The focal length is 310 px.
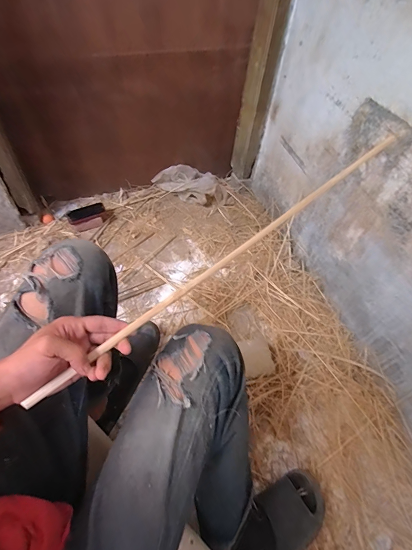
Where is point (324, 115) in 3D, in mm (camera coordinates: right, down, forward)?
(328, -440, 866)

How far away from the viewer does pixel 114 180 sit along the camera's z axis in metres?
1.311

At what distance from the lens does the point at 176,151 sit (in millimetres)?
1309

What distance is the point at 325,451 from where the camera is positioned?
79.5cm

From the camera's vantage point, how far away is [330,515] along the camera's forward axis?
0.713m

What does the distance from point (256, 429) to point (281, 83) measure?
1046 mm

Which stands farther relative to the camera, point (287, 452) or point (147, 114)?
point (147, 114)

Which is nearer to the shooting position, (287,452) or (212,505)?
(212,505)

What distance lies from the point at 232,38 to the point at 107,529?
1.298 m

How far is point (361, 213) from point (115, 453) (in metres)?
0.772

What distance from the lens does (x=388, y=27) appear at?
654 millimetres

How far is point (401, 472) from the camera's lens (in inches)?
29.78

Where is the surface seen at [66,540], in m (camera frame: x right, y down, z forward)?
(-0.172, 0.326, 0.386)

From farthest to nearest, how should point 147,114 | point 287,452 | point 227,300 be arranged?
point 147,114 > point 227,300 > point 287,452

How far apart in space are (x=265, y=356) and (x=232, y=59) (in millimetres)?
972

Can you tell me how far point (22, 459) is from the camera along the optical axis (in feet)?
1.425

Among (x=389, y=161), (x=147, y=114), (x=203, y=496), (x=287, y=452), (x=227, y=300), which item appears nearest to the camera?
(x=203, y=496)

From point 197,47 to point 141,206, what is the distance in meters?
0.577

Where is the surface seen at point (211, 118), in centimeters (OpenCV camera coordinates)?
(2.3, -61.5, 123.5)

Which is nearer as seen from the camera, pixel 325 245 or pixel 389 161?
pixel 389 161

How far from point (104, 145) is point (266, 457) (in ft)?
3.844

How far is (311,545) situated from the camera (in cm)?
68.5

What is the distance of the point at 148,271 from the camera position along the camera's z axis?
1071 mm
